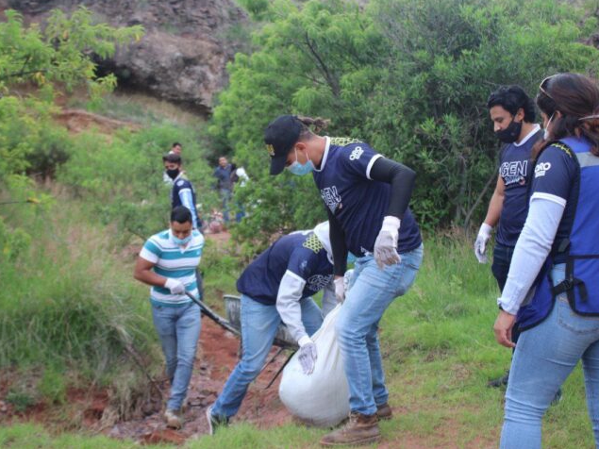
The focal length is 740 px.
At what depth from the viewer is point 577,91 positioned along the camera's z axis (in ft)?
10.1

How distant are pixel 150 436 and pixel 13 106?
3444 millimetres

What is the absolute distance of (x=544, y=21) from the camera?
9.51 m

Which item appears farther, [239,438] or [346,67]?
[346,67]

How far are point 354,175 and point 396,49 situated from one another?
19.9ft

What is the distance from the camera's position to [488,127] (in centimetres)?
942

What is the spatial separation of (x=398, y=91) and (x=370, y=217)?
18.5ft

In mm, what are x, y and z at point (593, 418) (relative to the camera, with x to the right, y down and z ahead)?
(1239, 816, 3128)

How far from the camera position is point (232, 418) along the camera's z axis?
19.4 ft

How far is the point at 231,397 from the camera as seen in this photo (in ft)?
18.3

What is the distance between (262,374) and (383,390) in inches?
118

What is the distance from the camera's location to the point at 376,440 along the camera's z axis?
4.58 metres

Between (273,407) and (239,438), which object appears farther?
(273,407)

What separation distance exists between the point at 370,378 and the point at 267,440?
36.2 inches

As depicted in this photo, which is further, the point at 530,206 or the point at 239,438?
the point at 239,438

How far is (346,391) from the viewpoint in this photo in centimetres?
494

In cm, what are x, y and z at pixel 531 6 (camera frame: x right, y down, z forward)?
(308, -290, 989)

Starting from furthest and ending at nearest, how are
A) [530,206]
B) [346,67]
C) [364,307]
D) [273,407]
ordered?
[346,67]
[273,407]
[364,307]
[530,206]

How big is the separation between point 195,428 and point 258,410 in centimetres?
61

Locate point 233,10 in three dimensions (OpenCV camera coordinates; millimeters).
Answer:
(-2411, -7799, 27156)

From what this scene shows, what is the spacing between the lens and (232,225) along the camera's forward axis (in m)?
11.6

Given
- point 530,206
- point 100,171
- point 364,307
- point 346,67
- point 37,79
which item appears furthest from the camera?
point 100,171

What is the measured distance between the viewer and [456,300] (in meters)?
7.63
